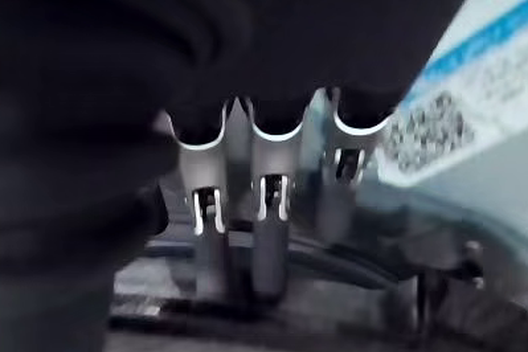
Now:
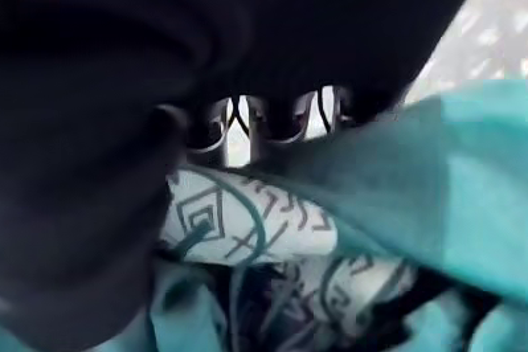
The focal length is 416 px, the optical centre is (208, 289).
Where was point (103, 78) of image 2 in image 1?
on the gripper
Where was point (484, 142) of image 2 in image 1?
out of view
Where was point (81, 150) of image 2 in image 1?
on the gripper
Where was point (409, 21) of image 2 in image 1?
on the gripper
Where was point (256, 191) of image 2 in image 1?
moved
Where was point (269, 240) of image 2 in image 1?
out of view
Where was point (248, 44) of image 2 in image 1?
on the gripper
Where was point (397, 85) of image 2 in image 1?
on the gripper
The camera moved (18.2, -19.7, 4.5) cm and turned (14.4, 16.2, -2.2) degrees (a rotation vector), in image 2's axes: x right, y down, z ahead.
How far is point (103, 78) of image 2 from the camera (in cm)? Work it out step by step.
Same point in image 1: it moves with the camera, so can't triangulate
Estimated depth ~ 5.0 cm
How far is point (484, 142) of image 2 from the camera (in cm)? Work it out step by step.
Same point in image 1: out of view, so can't triangulate
Estimated depth ~ 8.4 cm
